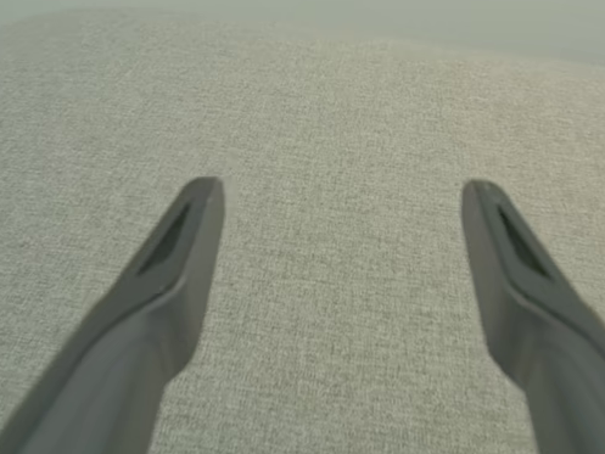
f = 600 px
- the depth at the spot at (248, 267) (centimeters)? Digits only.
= 24.5
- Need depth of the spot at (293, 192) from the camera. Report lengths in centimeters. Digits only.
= 28.0
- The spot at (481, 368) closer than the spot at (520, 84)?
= yes
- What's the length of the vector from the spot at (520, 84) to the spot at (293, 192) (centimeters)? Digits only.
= 20.6
